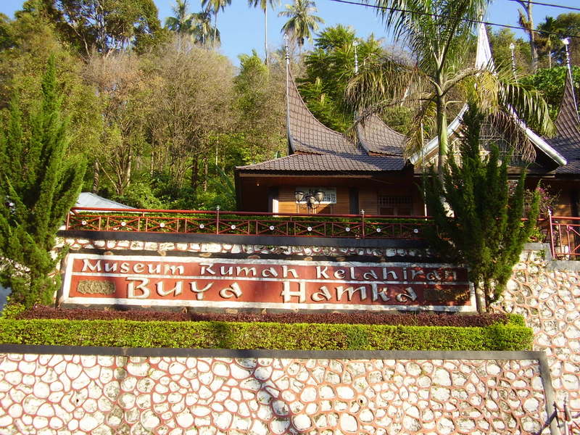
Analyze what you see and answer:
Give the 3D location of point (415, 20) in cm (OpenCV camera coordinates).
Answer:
(292, -459, 1229)

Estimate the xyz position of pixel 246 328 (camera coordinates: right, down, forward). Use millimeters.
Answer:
(-749, 1919, 9148)

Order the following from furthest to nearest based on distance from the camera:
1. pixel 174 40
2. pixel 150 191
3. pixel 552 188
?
1. pixel 174 40
2. pixel 150 191
3. pixel 552 188

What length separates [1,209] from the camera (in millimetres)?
9477

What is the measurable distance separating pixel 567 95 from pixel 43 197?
59.2ft

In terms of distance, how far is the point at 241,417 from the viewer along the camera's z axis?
27.8 feet

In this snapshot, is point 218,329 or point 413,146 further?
point 413,146

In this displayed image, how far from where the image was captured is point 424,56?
1253cm

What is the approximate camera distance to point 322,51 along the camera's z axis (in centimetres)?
3306

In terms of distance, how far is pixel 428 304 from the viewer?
10742mm

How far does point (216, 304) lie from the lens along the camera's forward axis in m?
10.4

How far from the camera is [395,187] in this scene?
16.0 metres

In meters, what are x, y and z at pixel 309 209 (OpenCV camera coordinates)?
(0.58, -0.22, 15.40)

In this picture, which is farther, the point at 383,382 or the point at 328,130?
the point at 328,130

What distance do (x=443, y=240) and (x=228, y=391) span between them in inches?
211

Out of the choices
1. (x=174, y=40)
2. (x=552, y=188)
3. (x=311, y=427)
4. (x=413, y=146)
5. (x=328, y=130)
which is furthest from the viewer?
(x=174, y=40)

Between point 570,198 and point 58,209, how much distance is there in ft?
47.6

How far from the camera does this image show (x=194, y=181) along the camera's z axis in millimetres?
28297

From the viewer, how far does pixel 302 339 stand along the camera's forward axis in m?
9.16

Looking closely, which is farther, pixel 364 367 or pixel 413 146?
pixel 413 146

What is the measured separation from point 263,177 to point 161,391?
7355mm

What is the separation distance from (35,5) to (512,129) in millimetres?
29659

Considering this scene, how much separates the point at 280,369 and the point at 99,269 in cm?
433
